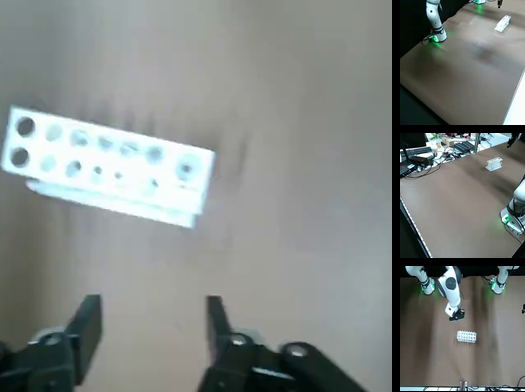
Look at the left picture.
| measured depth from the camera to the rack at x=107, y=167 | 34.6 centimetres |
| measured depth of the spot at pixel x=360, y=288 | 44.1 centimetres |
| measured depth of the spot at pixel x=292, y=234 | 43.5 centimetres |
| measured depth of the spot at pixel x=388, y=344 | 44.6 centimetres |
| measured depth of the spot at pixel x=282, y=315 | 44.1 centimetres |
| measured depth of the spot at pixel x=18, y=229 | 42.4 centimetres |
